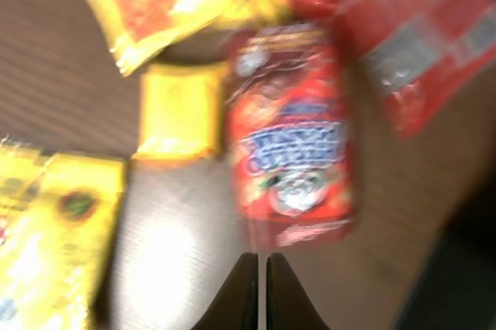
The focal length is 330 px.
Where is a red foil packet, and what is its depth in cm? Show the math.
Location: (290, 148)
Edge pixels: (277, 27), (300, 242)
Size in the image = √((300 - 277)² + (242 - 27)²) = 216 px
Real size ≈ 13.8 cm
Distance from the camera = focal length · real size / size in the image = 330 · 13.8 / 216 = 21.1 cm
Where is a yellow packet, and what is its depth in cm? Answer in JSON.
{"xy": [50, 194], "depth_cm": 24.4}
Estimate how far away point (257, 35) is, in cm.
20.3
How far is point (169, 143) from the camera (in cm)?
22.9
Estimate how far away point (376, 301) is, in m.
0.26
